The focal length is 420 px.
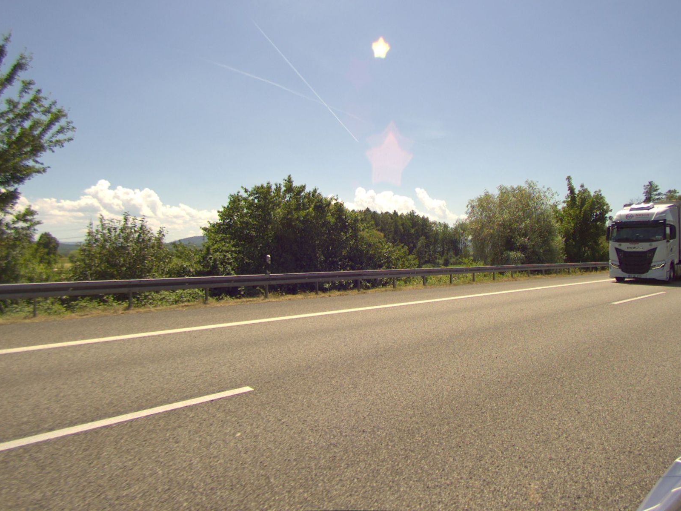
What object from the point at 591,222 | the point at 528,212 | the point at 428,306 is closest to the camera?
the point at 428,306

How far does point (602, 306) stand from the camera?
11.0m

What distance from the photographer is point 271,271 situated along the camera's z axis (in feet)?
43.6

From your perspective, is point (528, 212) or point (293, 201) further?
point (528, 212)

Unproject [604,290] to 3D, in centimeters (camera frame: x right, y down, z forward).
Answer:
(980, 126, 1546)

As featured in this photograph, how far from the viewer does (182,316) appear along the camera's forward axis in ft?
30.8

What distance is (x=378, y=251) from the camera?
1977 centimetres

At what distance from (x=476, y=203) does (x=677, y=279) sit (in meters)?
14.8

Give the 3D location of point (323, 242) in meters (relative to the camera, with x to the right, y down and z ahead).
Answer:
(-0.72, -0.57, 18.51)

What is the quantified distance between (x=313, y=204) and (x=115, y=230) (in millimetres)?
7252

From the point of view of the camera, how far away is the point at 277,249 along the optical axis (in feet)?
54.7

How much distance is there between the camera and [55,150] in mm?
12514

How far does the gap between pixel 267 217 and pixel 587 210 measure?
3206 centimetres

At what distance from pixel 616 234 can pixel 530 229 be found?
888cm

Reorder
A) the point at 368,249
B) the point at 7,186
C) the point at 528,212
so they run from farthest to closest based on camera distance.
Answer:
1. the point at 528,212
2. the point at 368,249
3. the point at 7,186

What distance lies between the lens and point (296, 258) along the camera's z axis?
57.1 feet

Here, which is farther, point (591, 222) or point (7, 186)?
point (591, 222)

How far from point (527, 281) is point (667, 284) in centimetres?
608

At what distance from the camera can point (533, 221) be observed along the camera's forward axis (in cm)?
3264

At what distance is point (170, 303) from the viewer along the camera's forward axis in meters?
12.9

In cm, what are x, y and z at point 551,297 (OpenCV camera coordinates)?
(678, 128, 1343)

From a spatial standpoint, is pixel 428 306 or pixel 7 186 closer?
pixel 428 306

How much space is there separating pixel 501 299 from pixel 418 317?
4.61m
